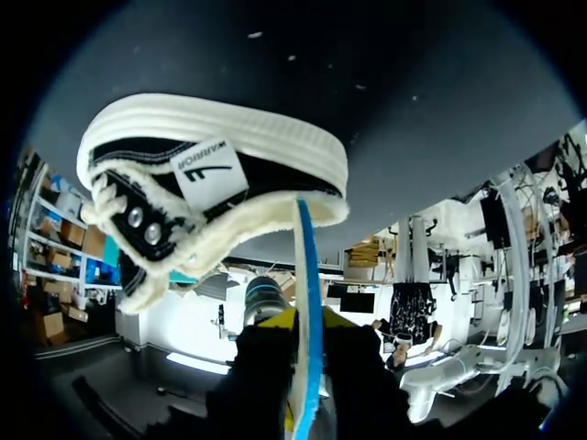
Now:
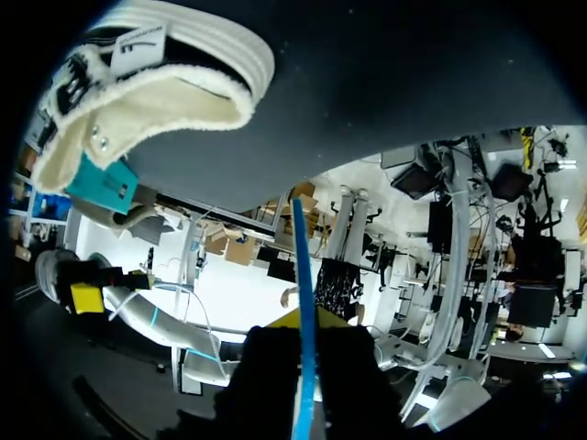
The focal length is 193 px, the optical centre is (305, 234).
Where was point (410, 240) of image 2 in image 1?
[470, 241]
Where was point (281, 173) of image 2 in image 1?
[354, 231]
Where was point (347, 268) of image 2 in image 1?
[418, 288]
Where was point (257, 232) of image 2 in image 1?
[325, 274]
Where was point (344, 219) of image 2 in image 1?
[405, 240]
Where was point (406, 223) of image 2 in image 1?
[462, 224]
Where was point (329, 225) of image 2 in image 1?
[391, 249]
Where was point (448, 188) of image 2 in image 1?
[492, 182]
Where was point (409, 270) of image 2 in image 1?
[476, 271]
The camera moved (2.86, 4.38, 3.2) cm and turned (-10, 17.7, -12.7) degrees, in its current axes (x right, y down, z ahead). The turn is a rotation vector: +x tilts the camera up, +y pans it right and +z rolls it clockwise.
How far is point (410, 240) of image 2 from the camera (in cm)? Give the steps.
Same point in image 1: (470, 241)
Lens distortion: too large to triangulate
Depth ≈ 311.9 cm
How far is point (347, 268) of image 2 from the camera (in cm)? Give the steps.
Same point in image 1: (418, 288)
Lens distortion: too large to triangulate
Depth ≈ 177.0 cm
